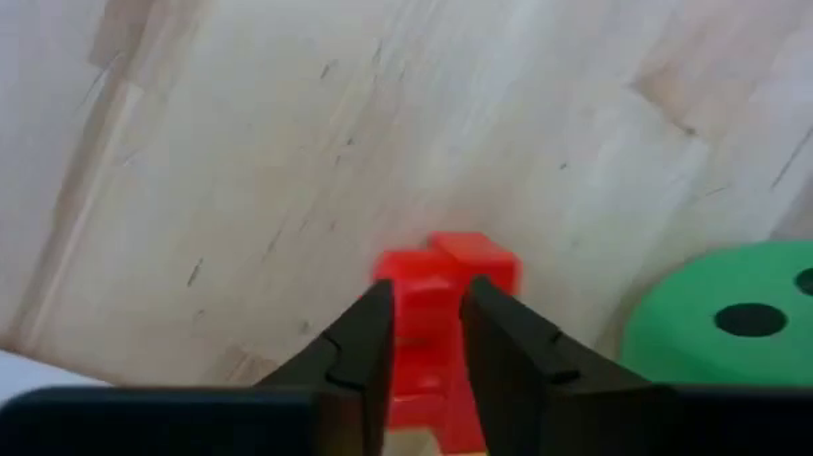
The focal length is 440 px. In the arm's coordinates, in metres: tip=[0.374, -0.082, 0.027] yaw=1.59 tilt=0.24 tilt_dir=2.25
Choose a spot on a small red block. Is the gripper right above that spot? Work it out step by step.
Small red block: at (440, 279)
Spot straight below the gripper: (423, 288)
Gap right in the picture ≈ 0.005 m
Gap up in the picture ≈ 0.001 m
Picture right, in the arm's axes = (cos(yaw), sin(yaw)) = (cos(1.59), sin(1.59)) = (-0.019, 1.000)
Picture up, in the arm's axes = (-sin(yaw), cos(yaw)) = (-1.000, -0.019)
Move = gap right × picture right + gap up × picture up = 0.005 × (-0.019, 1.000) + 0.001 × (-1.000, -0.019) = (-0.001, 0.005) m
Goal = tip + move = (0.374, -0.082) + (-0.001, 0.005) = (0.373, -0.077) m
Distance to move = √((-0.001)² + 0.005²) = 0.005 m
Lined up (within 0.02 m)? 0.005 < 0.02, so yes
